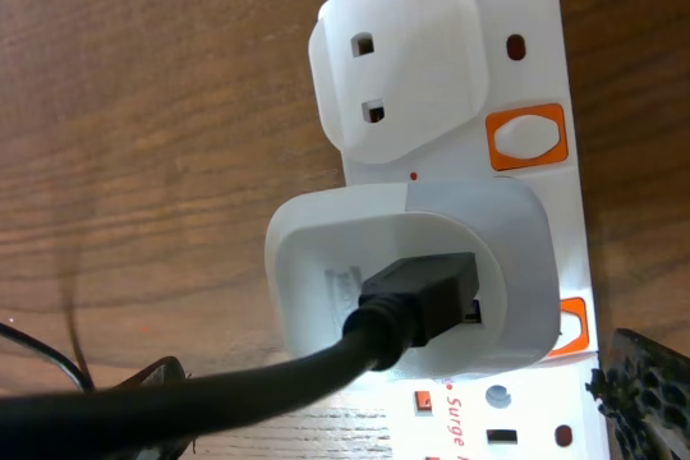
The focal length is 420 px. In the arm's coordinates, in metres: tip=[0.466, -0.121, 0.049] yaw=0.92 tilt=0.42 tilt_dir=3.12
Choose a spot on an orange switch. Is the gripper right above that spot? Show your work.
Orange switch: at (527, 138)
Spot straight below the gripper: (422, 307)
Offset right in the image ≈ 0.033 m
Offset up in the image ≈ 0.056 m
Image right, in the arm's axes = (cos(yaw), sin(yaw)) = (cos(0.92), sin(0.92)) = (0.606, 0.796)
Image up, in the arm's axes = (-sin(yaw), cos(yaw)) = (-0.796, 0.606)
Move = offset right × image right + offset up × image up = 0.033 × (0.606, 0.796) + 0.056 × (-0.796, 0.606) = (-0.025, 0.060) m
New position = tip + move = (0.466, -0.121) + (-0.025, 0.060) = (0.441, -0.061) m
Length of the move = √((-0.025)² + 0.060²) = 0.065 m
Lined up (within 0.02 m)? 0.065 ≥ 0.02, so no
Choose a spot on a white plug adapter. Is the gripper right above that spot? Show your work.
White plug adapter: at (414, 228)
Spot straight below the gripper: (422, 307)
Offset right in the image ≈ 0.008 m
Offset up in the image ≈ 0.035 m
Image right, in the arm's axes = (cos(yaw), sin(yaw)) = (cos(0.92), sin(0.92)) = (0.606, 0.796)
Image up, in the arm's axes = (-sin(yaw), cos(yaw)) = (-0.796, 0.606)
Move = offset right × image right + offset up × image up = 0.008 × (0.606, 0.796) + 0.035 × (-0.796, 0.606) = (-0.023, 0.028) m
New position = tip + move = (0.466, -0.121) + (-0.023, 0.028) = (0.443, -0.093) m
Length of the move = √((-0.023)² + 0.028²) = 0.036 m
Lined up (within 0.02 m)? 0.036 ≥ 0.02, so no
